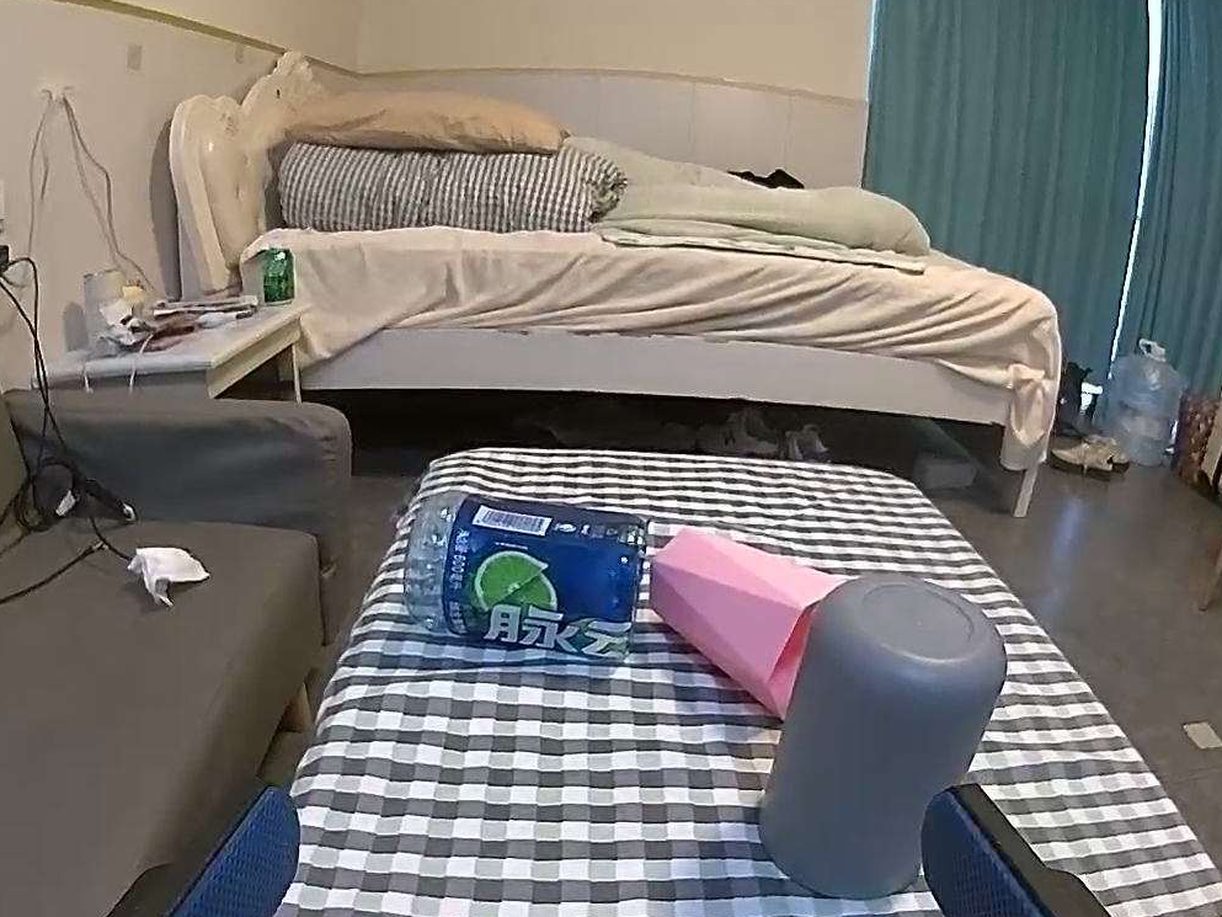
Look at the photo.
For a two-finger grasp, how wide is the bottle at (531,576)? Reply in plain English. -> About 70 mm.
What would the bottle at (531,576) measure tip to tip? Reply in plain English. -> I'd put the bottle at (531,576) at 111 mm.
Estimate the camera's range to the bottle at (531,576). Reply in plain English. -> About 342 mm from the camera.
